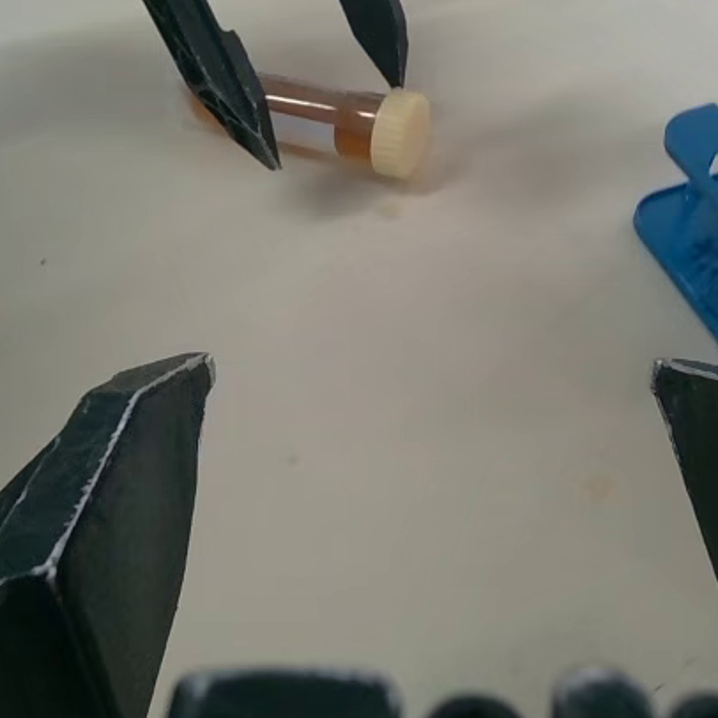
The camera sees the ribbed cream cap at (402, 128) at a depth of 26 centimetres.
